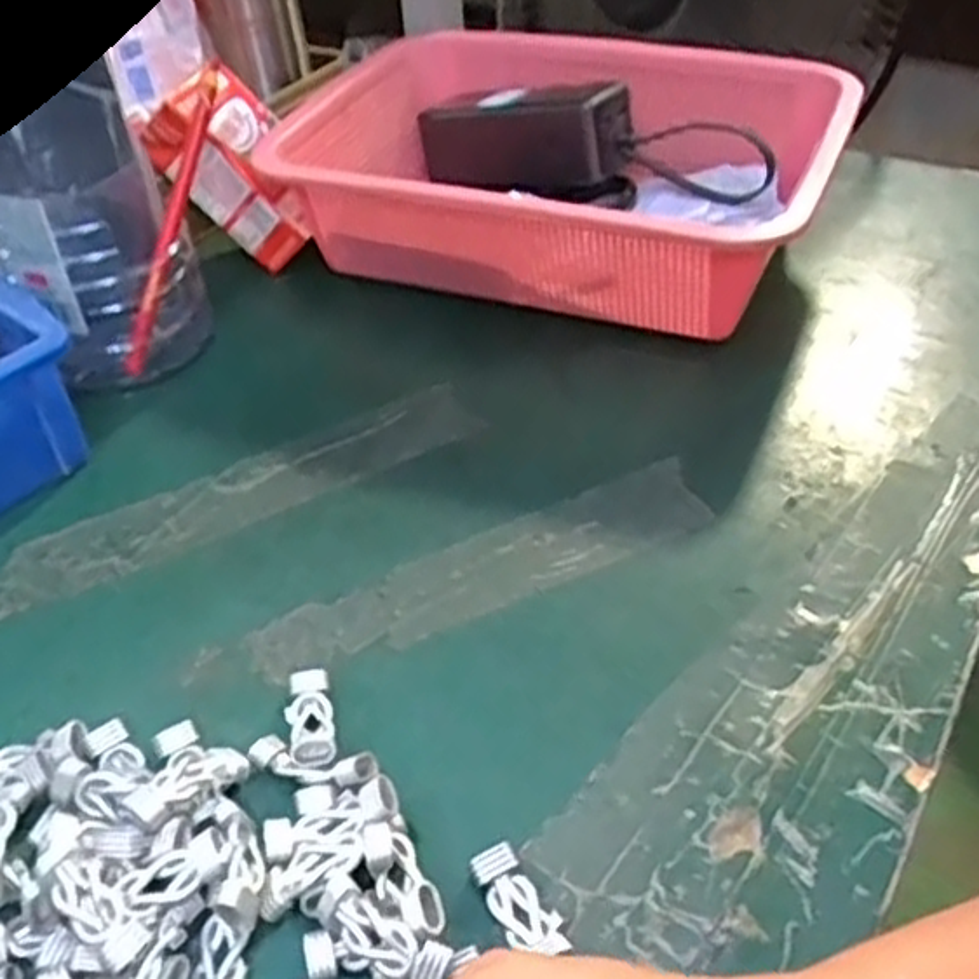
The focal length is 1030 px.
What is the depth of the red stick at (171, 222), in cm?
52.9
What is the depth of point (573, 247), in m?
0.56
